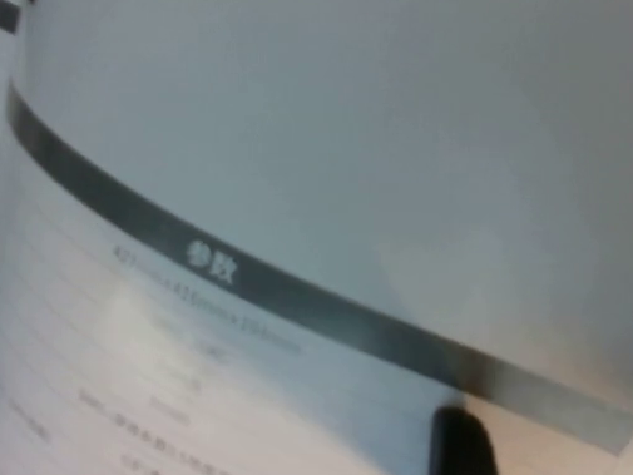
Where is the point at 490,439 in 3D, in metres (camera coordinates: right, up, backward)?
(0.027, -0.031, -0.116)

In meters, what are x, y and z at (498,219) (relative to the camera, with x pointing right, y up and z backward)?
(0.025, 0.002, -0.104)

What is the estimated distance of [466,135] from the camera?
0.102 metres

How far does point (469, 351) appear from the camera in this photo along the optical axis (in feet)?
0.369

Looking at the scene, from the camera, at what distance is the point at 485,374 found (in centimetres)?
11.3

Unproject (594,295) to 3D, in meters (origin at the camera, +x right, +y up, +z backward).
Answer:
(0.038, -0.008, -0.105)

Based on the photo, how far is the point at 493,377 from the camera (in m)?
0.113

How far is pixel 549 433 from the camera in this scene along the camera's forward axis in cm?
11.4

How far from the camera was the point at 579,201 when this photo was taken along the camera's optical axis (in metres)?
0.101

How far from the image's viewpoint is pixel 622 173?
9.8 centimetres

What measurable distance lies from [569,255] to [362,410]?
0.041m

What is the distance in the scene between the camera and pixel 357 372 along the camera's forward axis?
11.9cm

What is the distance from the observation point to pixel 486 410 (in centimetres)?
11.5
